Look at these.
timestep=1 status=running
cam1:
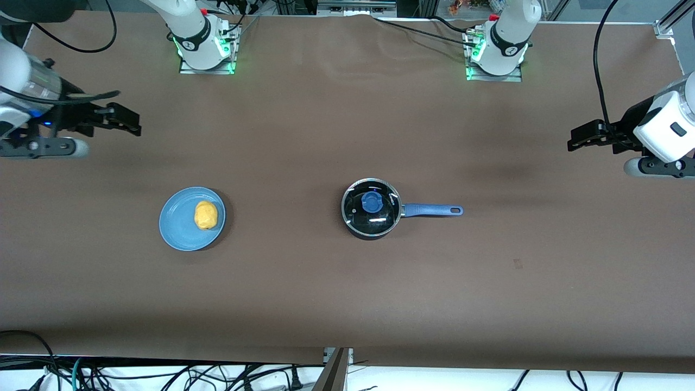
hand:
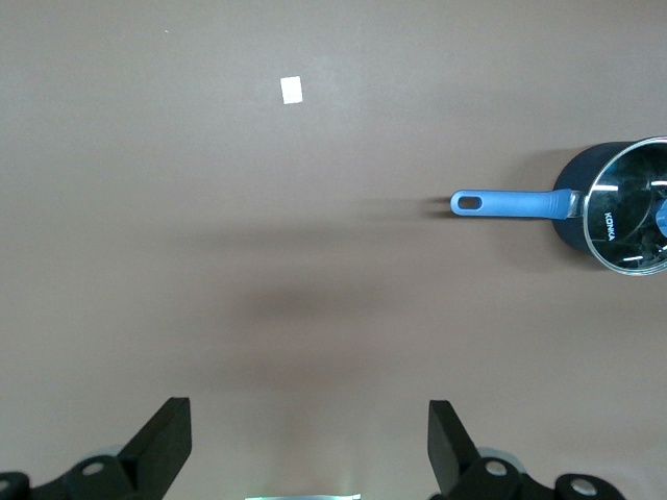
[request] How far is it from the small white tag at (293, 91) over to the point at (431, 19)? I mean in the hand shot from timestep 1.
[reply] 19.5 cm.
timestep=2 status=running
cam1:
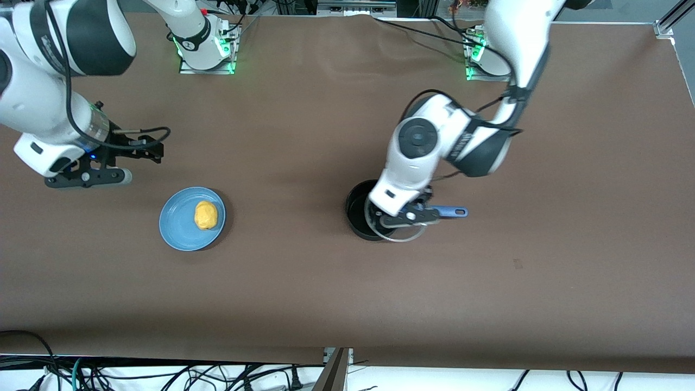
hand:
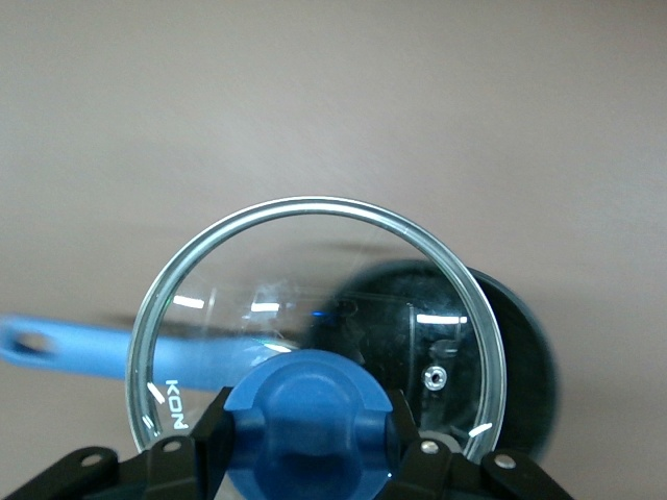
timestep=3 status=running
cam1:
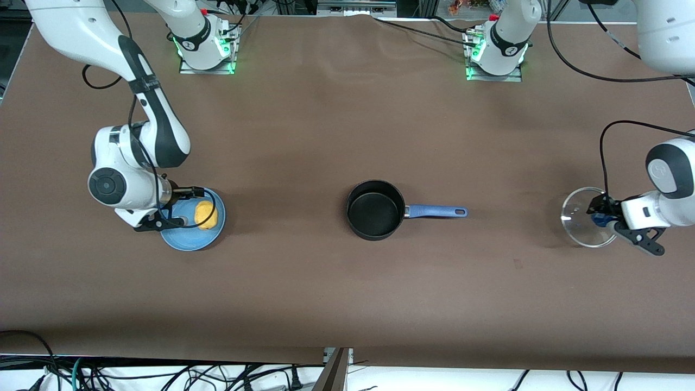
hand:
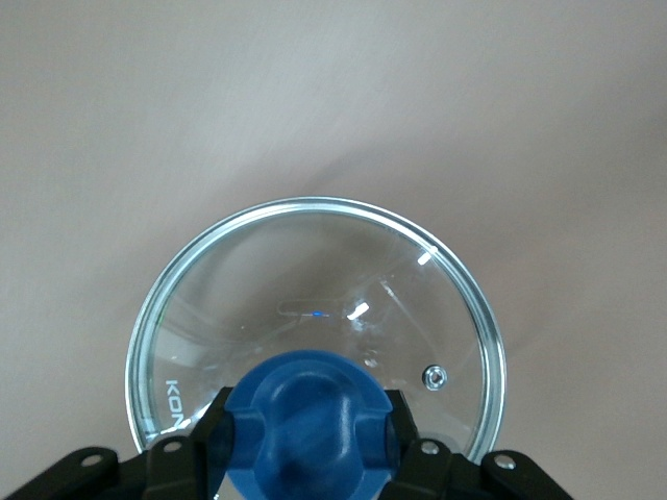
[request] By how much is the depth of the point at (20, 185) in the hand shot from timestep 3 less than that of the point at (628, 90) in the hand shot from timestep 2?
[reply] 8.5 cm.
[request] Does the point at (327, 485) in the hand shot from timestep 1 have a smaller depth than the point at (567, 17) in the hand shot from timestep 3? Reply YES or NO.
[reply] NO.
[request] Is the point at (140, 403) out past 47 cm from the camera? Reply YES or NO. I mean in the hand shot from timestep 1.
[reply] YES.
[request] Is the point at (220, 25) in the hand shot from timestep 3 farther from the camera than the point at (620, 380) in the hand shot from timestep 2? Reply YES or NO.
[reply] NO.
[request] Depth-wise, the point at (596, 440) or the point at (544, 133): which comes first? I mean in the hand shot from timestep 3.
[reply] The point at (544, 133).
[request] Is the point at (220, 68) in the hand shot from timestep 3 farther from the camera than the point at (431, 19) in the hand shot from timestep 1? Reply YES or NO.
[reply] NO.
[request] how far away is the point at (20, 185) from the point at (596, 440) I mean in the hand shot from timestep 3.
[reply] 43.2 cm.
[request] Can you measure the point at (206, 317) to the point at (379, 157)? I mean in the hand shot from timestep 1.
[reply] 33.6 cm.
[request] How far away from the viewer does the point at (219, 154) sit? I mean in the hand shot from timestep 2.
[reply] 33.0 cm.
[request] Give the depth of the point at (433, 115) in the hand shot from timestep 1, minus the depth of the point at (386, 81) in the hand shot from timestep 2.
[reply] 21.3 cm.
